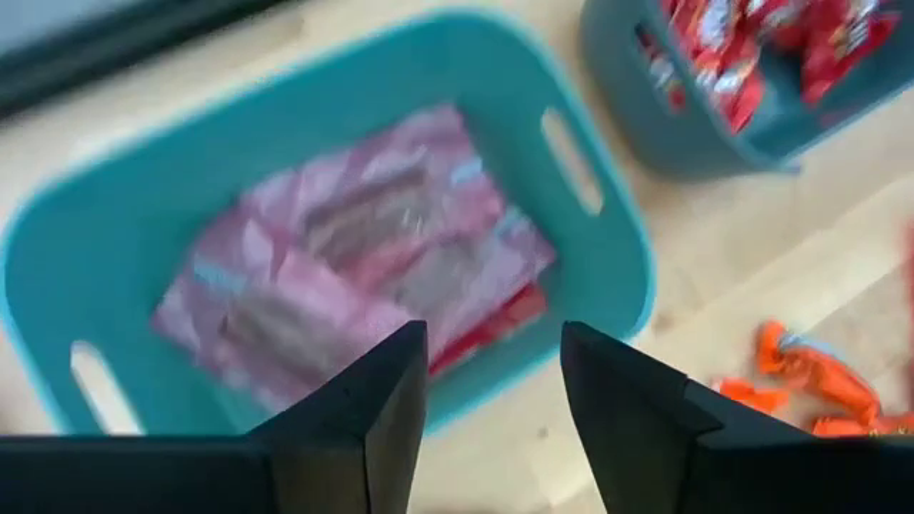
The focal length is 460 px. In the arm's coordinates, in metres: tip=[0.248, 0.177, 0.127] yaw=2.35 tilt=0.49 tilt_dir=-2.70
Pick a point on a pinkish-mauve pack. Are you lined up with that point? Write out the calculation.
Pinkish-mauve pack: pixel (376, 240)
Spot straight below the gripper: (442, 328)
Error right in the image ~ -0.032 m
Error up in the image ~ 0.042 m
Image right, in the arm's axes = (cos(yaw), sin(yaw)) = (cos(2.35), sin(2.35)) = (-0.703, 0.711)
Image up, in the arm's axes = (-sin(yaw), cos(yaw)) = (-0.711, -0.703)
Move = error right * image right + error up * image up = -0.032 * (-0.703, 0.711) + 0.042 * (-0.711, -0.703) = (-0.007, -0.052) m
Goal = tip + move = (0.248, 0.177) + (-0.007, -0.052) = (0.241, 0.125) m
Distance to move = sqrt((-0.007)**2 + (-0.052)**2) = 0.052 m
Lined up (within 0.02 m)? 0.052 >= 0.02, so no
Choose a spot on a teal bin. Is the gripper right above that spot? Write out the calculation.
Teal bin: pixel (100, 236)
Spot straight below the gripper: (442, 328)
Error right in the image ~ -0.134 m
Error up in the image ~ 0.037 m
Image right, in the arm's axes = (cos(yaw), sin(yaw)) = (cos(2.35), sin(2.35)) = (-0.703, 0.711)
Image up, in the arm's axes = (-sin(yaw), cos(yaw)) = (-0.711, -0.703)
Move = error right * image right + error up * image up = -0.134 * (-0.703, 0.711) + 0.037 * (-0.711, -0.703) = (0.068, -0.121) m
Goal = tip + move = (0.248, 0.177) + (0.068, -0.121) = (0.316, 0.056) m
Distance to move = sqrt(0.068**2 + (-0.121)**2) = 0.139 m
Lined up (within 0.02 m)? 0.139 >= 0.02, so no
